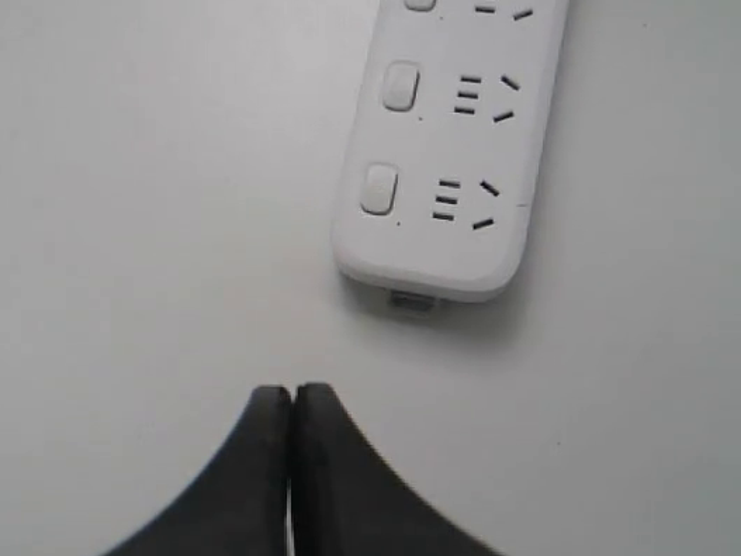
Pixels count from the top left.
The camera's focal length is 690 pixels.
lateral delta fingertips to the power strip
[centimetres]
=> Right 5.4 centimeters.
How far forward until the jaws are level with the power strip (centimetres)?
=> Around 15.3 centimeters.
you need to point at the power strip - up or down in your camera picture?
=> Up.
